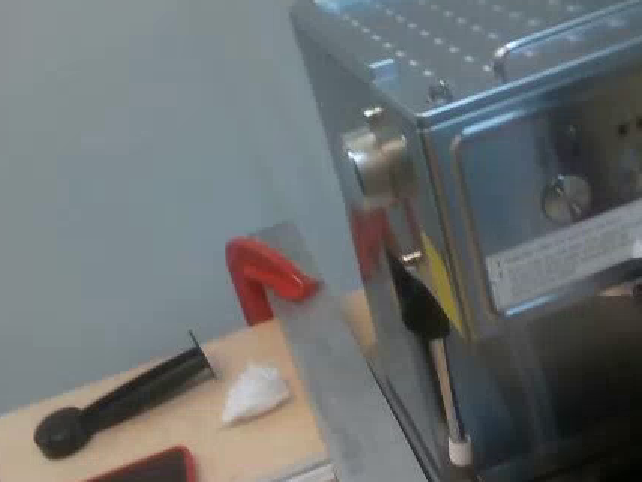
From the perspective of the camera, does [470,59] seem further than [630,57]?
Yes

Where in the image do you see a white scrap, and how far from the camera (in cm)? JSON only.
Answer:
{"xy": [254, 392], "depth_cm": 72.6}

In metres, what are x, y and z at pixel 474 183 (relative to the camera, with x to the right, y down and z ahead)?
(0.056, -0.021, 0.333)

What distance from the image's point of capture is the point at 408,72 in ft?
1.193

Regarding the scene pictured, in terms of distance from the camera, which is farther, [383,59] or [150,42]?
[150,42]

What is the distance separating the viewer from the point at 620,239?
1.177ft

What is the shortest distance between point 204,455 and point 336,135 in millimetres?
325

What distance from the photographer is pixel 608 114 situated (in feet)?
1.097

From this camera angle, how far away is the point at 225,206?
1181 millimetres

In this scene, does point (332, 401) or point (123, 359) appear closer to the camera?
point (332, 401)

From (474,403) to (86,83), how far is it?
2.415 feet

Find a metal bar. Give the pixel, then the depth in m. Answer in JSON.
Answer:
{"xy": [329, 377], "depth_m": 0.674}

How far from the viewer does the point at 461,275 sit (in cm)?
35.1

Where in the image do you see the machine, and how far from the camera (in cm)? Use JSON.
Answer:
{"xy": [561, 137], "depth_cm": 33.3}

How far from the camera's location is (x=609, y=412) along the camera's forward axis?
543 millimetres

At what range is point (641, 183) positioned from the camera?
1.149 feet

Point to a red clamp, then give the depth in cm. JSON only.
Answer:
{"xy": [269, 272], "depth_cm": 80.5}

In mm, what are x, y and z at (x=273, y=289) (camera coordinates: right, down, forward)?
(-42, 43, 808)

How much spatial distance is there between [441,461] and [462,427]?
1.23 inches

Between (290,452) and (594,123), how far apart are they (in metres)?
0.424

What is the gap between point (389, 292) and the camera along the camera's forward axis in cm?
51.2
